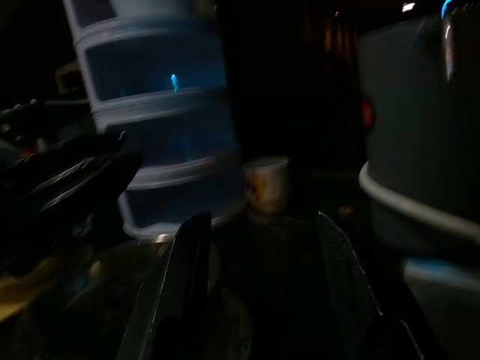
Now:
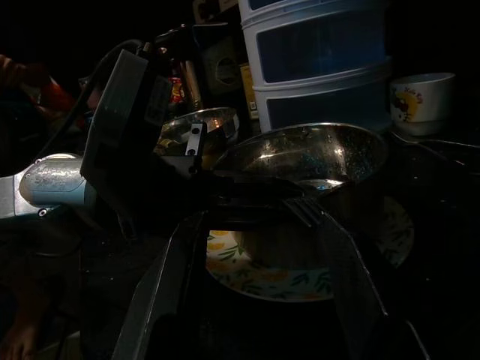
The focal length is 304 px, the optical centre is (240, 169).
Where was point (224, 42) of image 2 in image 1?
[85, 120]
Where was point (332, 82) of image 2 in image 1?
[185, 170]
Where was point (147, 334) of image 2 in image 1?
on the gripper
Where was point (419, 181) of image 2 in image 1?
[264, 266]
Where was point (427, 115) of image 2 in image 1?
[273, 196]
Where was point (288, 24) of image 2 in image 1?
[136, 117]
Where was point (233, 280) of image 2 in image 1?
out of view
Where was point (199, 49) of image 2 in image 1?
[55, 127]
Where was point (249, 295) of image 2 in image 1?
out of view
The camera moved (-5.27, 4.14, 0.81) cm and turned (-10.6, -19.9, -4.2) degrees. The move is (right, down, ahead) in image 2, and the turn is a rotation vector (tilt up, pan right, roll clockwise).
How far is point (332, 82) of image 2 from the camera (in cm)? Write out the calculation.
In image 1: (185, 170)
Lens distortion: small
Without the rotation = (185, 170) rotated by (10.6, 19.9, 4.2) degrees = (294, 112)
Shift in x = 294 - 332 = -38 px
Pixels from centre = 294 - 240 = 54 px
Depth = (focal length · move right - pixels from centre · move ahead) / shift = (304 · (-5.27) - 54 · 0.81) / (-38) = (-1602.08 - 43.74) / (-38) = -1645.82 / (-38) = 43.3 cm
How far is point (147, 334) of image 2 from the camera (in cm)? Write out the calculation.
In image 1: it moves with the camera, so can't triangulate
Depth by eye ≈ 6.0 cm
